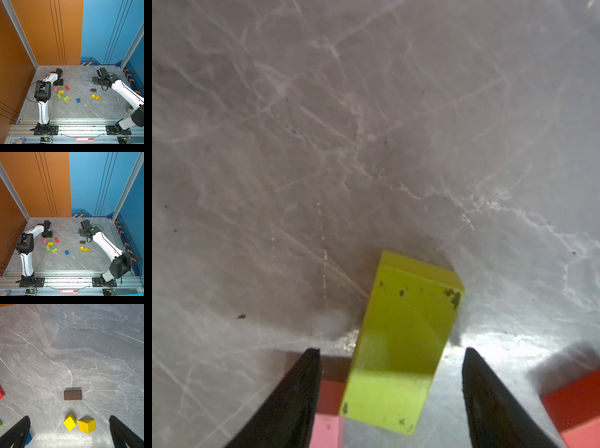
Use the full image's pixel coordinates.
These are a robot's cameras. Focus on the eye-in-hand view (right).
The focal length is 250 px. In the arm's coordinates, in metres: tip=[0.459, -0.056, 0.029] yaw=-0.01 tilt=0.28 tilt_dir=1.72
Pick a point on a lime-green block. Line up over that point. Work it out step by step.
Lime-green block: at (402, 341)
Spot straight below the gripper: (389, 365)
Error right in the picture ~ 0.005 m
Error up in the picture ~ 0.013 m
Picture right, in the arm's axes = (cos(yaw), sin(yaw)) = (cos(-0.01), sin(-0.01)) = (1.000, -0.010)
Picture up, in the arm's axes = (-sin(yaw), cos(yaw)) = (0.010, 1.000)
Move = error right * picture right + error up * picture up = 0.005 * (1.000, -0.010) + 0.013 * (0.010, 1.000) = (0.005, 0.013) m
Target = tip + move = (0.459, -0.056) + (0.005, 0.013) = (0.464, -0.043) m
Distance to move = sqrt(0.005**2 + 0.013**2) = 0.014 m
Lined up before the move (within 0.02 m)? 0.014 < 0.02, so yes
